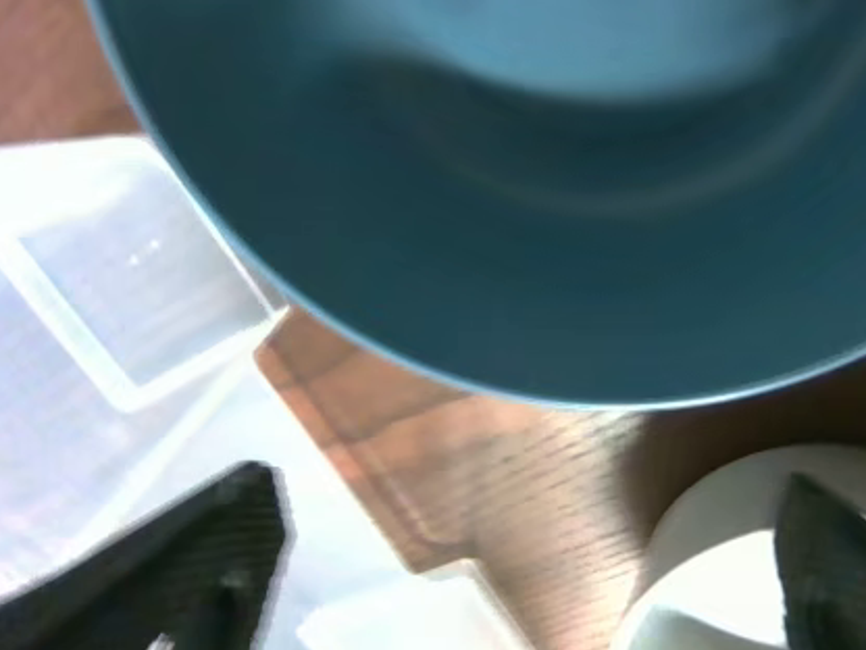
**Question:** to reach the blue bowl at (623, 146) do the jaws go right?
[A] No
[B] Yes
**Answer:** B

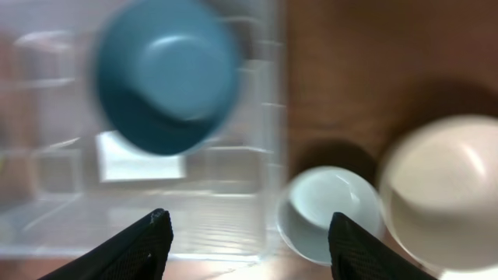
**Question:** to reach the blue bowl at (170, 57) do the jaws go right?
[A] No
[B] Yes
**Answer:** A

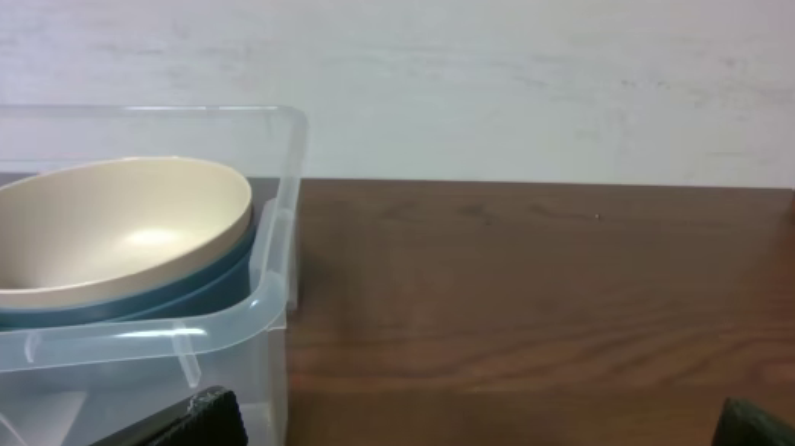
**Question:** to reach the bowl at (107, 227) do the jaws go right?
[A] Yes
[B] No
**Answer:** B

